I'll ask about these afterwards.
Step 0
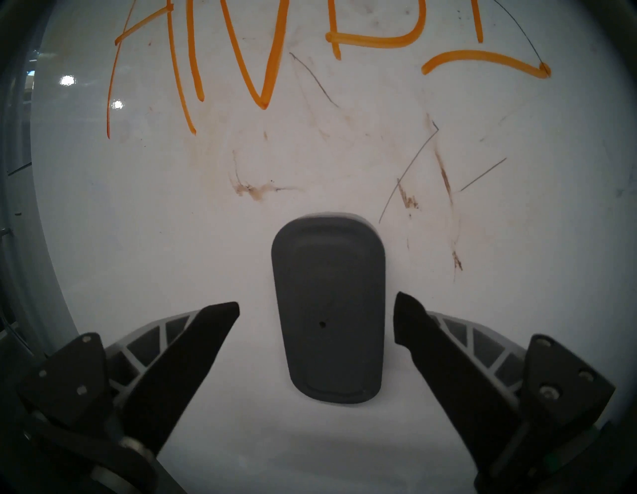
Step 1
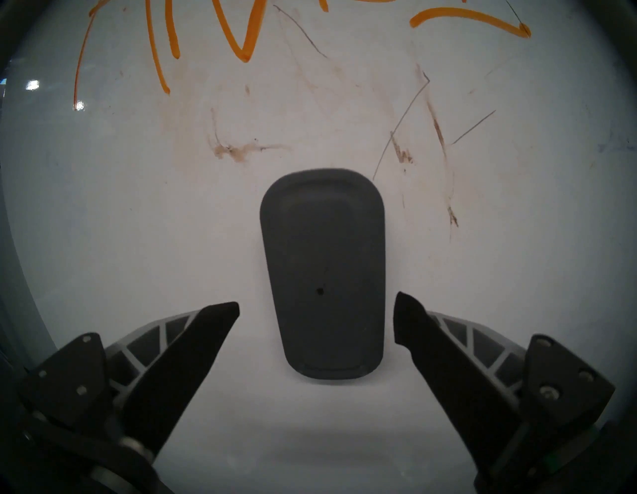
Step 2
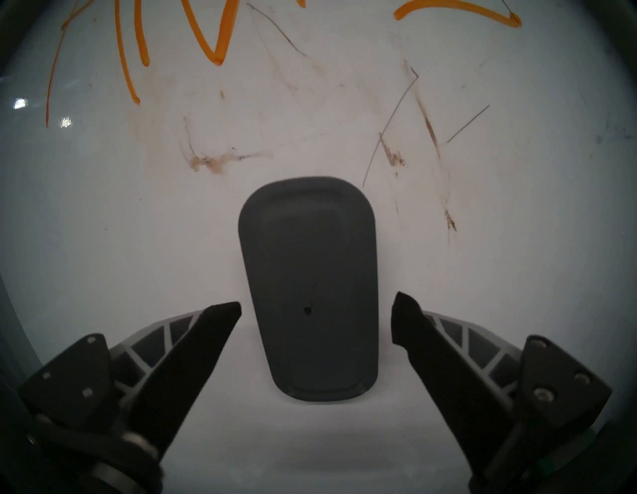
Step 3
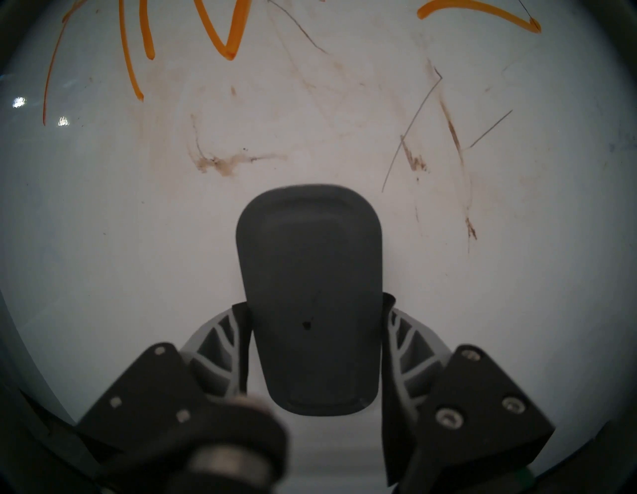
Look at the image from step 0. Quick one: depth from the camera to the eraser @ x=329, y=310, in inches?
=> Around 5.1 inches.
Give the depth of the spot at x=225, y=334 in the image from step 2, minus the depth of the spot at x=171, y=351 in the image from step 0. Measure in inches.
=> 1.3 inches.
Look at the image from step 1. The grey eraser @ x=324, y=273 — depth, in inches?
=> Around 4.7 inches.
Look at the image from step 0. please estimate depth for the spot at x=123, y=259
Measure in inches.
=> Around 7.2 inches.
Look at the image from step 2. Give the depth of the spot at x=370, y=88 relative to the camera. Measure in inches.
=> Around 4.0 inches.
